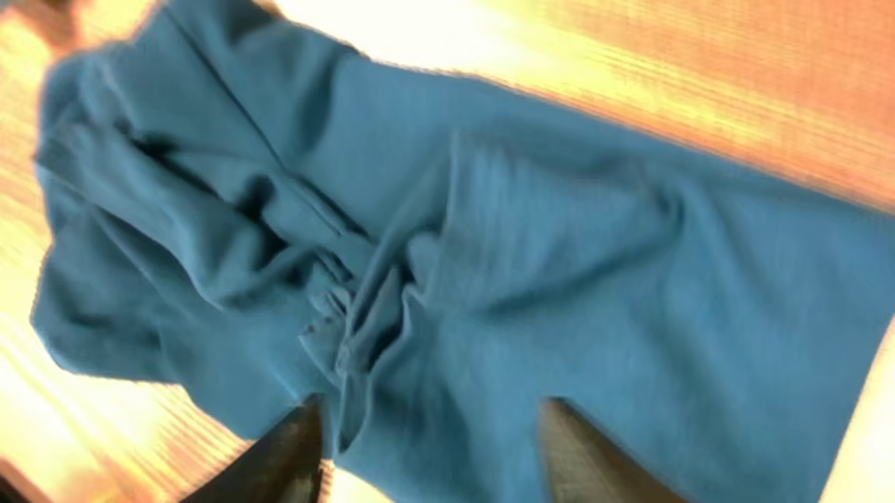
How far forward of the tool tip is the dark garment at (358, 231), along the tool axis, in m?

approx. 0.152 m

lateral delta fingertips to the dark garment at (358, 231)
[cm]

4.6 cm to the left

